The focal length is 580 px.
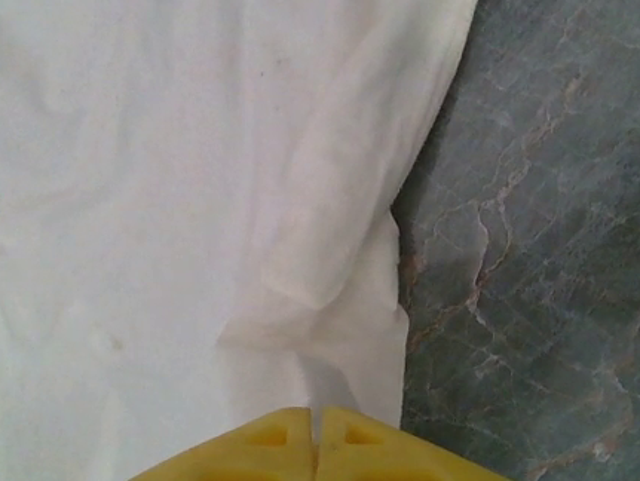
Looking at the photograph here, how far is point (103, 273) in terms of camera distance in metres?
0.312

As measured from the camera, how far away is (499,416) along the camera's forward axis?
216 millimetres

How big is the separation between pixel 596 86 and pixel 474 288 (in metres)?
0.081

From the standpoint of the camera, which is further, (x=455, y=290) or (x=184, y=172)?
(x=184, y=172)

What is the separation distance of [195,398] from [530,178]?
190mm

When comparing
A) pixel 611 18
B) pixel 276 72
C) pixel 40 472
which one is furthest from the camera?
pixel 40 472

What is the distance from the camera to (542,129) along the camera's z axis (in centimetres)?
19.6

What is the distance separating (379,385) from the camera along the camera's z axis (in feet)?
0.732

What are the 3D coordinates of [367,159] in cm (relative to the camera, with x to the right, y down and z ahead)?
(1.8, -3.0, 21.5)

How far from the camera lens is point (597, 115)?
0.615 feet

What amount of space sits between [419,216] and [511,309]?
4.8cm

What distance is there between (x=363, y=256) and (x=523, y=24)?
10.0cm

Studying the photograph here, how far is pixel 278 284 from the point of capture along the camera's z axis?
0.745 ft

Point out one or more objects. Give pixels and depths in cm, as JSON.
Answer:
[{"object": "t-shirt", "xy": [106, 164], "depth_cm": 30.2}]

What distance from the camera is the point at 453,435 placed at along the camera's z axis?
0.226 m

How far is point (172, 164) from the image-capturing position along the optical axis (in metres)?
0.279

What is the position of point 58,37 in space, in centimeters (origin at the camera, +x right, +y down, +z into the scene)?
(-14.2, -11.0, 30.9)

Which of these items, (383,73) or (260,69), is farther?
(260,69)
